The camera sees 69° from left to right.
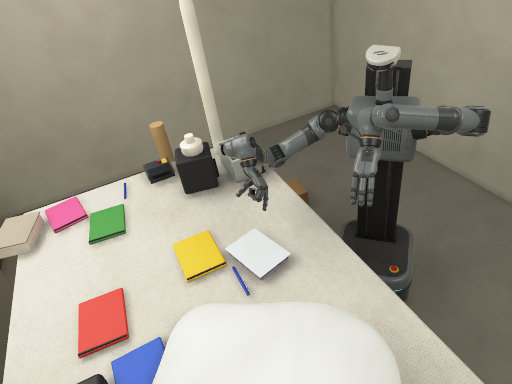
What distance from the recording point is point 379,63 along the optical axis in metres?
1.36

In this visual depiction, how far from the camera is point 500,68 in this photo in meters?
2.30

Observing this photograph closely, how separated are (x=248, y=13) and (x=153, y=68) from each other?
0.97 meters

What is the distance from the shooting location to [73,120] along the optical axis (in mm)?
3123

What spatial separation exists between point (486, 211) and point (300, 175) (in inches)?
54.91

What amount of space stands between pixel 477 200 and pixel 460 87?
81.4cm

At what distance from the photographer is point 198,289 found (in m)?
1.40

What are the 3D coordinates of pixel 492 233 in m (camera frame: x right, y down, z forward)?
(1.527, 0.268, 2.383)

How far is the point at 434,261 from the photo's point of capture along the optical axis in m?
2.27

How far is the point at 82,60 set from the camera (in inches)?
115.20

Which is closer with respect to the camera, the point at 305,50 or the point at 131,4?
the point at 131,4

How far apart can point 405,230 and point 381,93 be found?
100.1cm

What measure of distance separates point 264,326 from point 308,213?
70.2cm

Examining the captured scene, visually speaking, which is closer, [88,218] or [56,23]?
[88,218]

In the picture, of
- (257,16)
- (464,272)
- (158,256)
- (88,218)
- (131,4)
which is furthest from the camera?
(257,16)

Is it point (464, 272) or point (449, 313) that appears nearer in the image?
point (449, 313)

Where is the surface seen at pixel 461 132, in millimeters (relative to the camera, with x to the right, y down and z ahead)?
(639, -185, 1148)

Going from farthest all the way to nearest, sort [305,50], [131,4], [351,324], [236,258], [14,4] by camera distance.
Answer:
[305,50], [131,4], [14,4], [236,258], [351,324]

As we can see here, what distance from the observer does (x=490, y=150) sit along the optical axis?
2.58m

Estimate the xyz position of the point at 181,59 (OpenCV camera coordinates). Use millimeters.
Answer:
(-654, -1164, 3240)

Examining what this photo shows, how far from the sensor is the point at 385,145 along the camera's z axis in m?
1.56

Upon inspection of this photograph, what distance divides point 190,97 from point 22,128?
55.48 inches

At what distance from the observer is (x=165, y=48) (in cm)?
313.9
